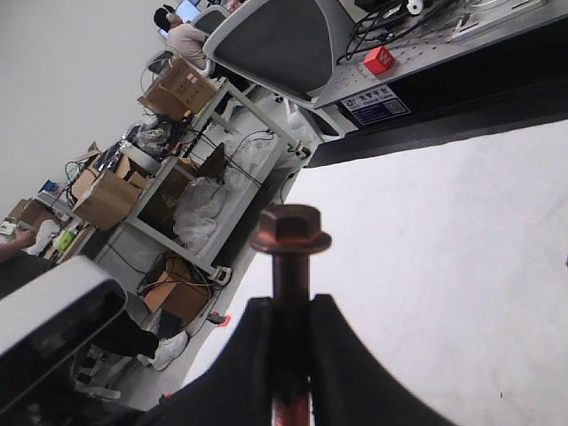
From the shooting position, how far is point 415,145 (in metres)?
0.616

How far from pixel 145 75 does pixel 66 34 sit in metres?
0.628

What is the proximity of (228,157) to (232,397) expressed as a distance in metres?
2.403

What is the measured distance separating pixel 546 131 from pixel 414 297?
211 mm

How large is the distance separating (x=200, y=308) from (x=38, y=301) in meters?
1.853

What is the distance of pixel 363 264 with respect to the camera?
51.3 cm

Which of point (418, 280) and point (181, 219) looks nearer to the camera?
point (418, 280)

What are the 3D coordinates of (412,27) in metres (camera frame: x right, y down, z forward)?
(0.204, -0.273, 0.715)

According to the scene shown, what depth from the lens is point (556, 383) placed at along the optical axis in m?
0.299

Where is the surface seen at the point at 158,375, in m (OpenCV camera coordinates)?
(-0.550, 0.776, 1.871)

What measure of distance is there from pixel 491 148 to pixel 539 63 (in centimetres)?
13.3

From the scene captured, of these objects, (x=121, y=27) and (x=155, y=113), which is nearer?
(x=155, y=113)

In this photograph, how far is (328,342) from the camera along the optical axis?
89 millimetres

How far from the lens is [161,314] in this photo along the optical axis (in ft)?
6.660

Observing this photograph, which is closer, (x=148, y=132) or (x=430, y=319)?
(x=430, y=319)

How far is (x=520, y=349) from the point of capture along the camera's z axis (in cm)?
32.9

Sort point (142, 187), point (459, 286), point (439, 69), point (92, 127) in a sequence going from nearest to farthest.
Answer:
point (459, 286)
point (439, 69)
point (142, 187)
point (92, 127)

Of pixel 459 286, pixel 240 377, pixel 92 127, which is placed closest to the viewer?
pixel 240 377

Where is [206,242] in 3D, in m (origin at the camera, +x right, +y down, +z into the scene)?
(-0.394, 0.237, 2.118)

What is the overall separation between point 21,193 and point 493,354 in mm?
3594

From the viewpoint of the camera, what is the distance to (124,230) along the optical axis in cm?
202.4

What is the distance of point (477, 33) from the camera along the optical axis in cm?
56.8

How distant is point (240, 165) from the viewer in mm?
2376
